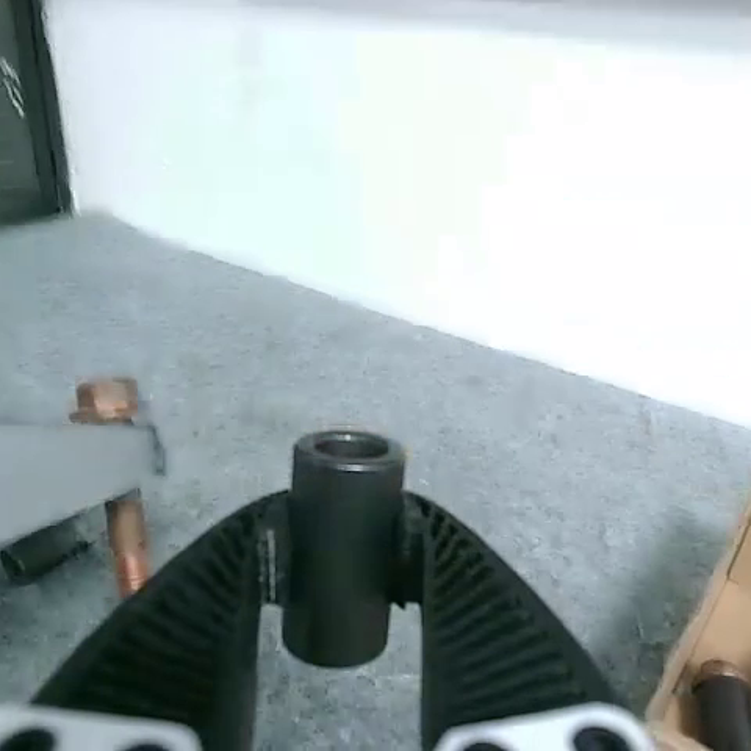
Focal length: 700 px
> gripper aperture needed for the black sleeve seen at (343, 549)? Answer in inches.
Approximately 0.8 inches
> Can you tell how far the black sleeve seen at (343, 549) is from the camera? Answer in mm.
Approximately 115 millimetres
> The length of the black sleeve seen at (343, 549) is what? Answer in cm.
Approximately 4.1 centimetres
